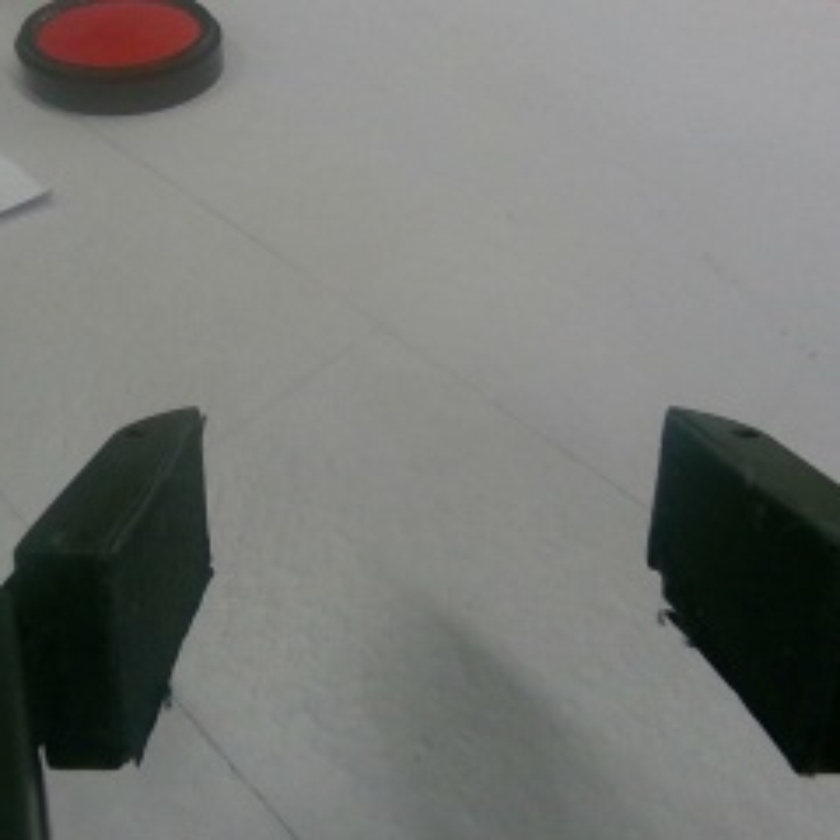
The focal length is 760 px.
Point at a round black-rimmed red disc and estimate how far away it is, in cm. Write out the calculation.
Location: (120, 57)
Opposite edges: (19, 56), (222, 56)
Span in pixels = 222 - 19 = 203 px
Actual span ≈ 6.6 cm
Depth = focal length · actual span / span in pixels = 760 · 6.6 / 203 = 24.7 cm
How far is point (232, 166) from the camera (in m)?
0.231
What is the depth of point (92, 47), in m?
0.252
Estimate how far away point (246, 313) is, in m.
0.190
